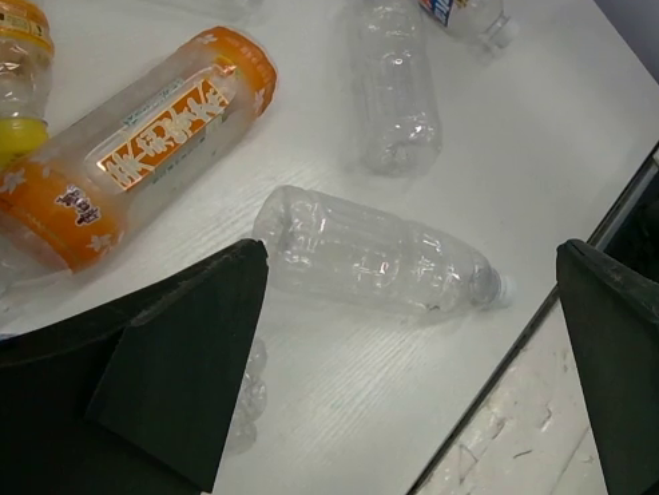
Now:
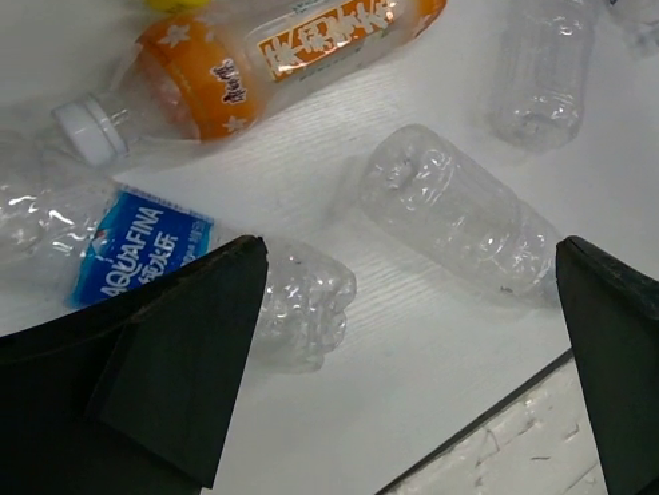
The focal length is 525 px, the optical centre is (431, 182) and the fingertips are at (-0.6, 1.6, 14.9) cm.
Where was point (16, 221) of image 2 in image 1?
out of view
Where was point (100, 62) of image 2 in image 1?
out of view
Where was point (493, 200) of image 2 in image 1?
[376, 228]
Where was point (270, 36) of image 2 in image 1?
[109, 153]
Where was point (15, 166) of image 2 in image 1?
out of view
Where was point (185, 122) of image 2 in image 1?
[53, 259]
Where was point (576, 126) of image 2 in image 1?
[437, 139]
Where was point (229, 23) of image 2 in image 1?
[63, 154]
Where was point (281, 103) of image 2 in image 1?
[146, 210]
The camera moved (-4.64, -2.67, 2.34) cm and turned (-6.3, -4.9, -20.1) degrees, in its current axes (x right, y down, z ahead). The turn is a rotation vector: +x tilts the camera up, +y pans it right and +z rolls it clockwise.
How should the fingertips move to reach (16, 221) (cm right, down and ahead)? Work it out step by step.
In image 1: out of view, so can't triangulate
Estimated depth: about 19.7 cm
Right of the camera: about -15.8 cm
Down from the camera: about 1.5 cm
Offset = (right, down, depth) - fingertips = (-15.8, 1.5, 19.7) - (-0.6, 1.6, 14.9) = (-15.2, -0.1, 4.8) cm
Would closing now pinch that exact spot? no
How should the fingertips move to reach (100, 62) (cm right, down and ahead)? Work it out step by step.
In image 1: out of view, so can't triangulate
Estimated depth: about 26.7 cm
Right of the camera: about -17.1 cm
Down from the camera: about -6.2 cm
Offset = (right, down, depth) - fingertips = (-17.1, -6.2, 26.7) - (-0.6, 1.6, 14.9) = (-16.5, -7.8, 11.8) cm
Would closing now pinch that exact spot? no
